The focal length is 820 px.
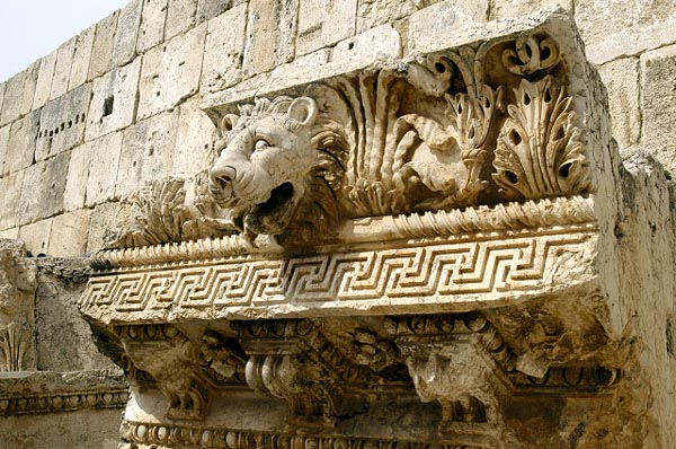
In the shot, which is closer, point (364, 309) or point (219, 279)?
point (364, 309)

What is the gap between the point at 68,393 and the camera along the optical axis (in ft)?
13.4

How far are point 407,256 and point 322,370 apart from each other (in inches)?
19.4

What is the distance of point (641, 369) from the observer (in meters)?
1.98

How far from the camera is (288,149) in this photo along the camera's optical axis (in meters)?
2.14

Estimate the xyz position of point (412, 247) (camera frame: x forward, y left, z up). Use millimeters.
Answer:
(2053, -187, -58)

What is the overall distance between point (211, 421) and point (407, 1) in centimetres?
253

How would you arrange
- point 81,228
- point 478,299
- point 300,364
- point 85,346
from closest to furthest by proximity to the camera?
point 478,299
point 300,364
point 85,346
point 81,228

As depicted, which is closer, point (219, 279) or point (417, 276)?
point (417, 276)

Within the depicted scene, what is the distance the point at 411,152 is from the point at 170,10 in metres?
4.59

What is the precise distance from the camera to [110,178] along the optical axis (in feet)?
21.1

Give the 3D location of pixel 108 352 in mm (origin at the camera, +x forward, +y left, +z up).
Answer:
(2910, 810, -452)

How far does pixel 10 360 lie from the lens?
4676mm

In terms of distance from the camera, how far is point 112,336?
9.25ft

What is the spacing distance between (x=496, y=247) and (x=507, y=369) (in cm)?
33

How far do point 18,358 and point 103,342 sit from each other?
2.08 metres

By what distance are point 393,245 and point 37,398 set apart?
2613 millimetres

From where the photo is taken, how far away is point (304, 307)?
2.14 metres

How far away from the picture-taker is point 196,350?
2.62m

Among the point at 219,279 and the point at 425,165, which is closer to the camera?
the point at 425,165

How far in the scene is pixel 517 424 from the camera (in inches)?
81.0

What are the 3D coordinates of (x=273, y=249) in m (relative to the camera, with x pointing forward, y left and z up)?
(2.33, 0.18, -0.07)

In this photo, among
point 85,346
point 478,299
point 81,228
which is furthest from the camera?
point 81,228
